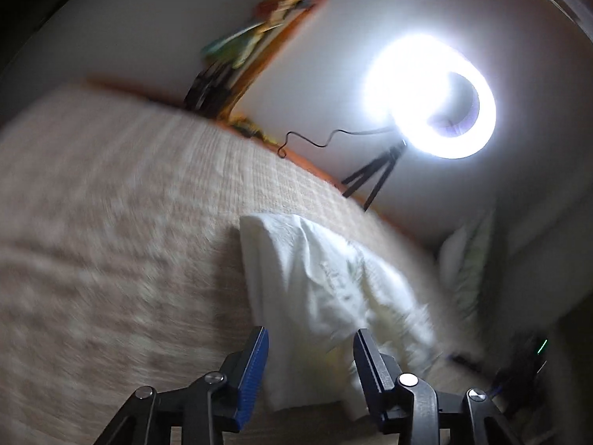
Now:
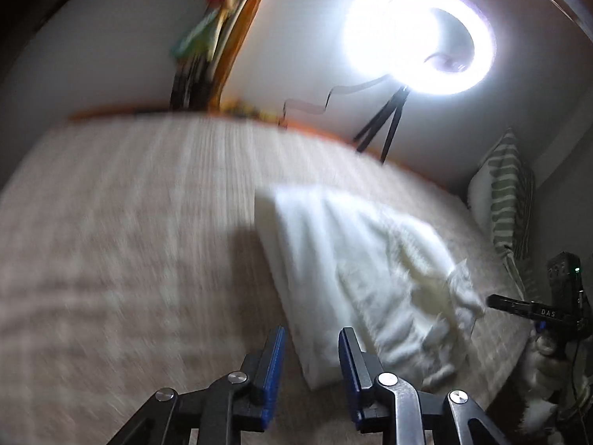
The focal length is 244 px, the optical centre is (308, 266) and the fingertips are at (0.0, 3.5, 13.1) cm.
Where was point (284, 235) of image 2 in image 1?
[266, 254]
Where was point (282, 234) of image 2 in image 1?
[264, 253]
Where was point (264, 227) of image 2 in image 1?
[247, 245]
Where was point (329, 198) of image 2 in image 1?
[313, 230]
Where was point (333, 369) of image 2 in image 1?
[297, 392]
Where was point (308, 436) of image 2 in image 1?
out of view
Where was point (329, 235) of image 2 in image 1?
[309, 262]
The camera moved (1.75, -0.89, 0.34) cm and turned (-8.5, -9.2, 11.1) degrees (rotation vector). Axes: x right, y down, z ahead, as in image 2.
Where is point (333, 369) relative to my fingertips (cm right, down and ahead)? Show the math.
In image 1: (297, 392)
Lens distortion: significant, but it mostly cancels in the depth
Corrected for the turn = (297, 392) rotated by (8.5, 9.2, -11.1) degrees = (356, 347)
Shift in x = 356 - 333 = 23 px
Pixels from centre = 356 - 308 = 48 px
Depth = (focal length · move right - pixels from centre · move ahead) / shift = (244 · 1.75 - 48 · 0.34) / 23 = (427 - 16.32) / 23 = 410.68 / 23 = 17.9 cm
Right of the camera ≈ 1.9 cm
Down from the camera ≈ 8.2 cm
Offset = (right, down, depth) - fingertips = (1.9, 8.2, 17.9) - (0.0, 3.5, 13.1) = (1.9, 4.7, 4.8) cm
Between the fingers? no
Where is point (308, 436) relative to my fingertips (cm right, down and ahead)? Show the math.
In image 1: out of view, so can't triangulate
Depth ≈ 15.2 cm
Right of the camera ≈ 0.0 cm
Down from the camera ≈ 12.9 cm
Offset = (right, down, depth) - fingertips = (0.0, 12.9, 15.2) - (0.0, 3.5, 13.1) = (0.0, 9.4, 2.1) cm
Between the fingers? no
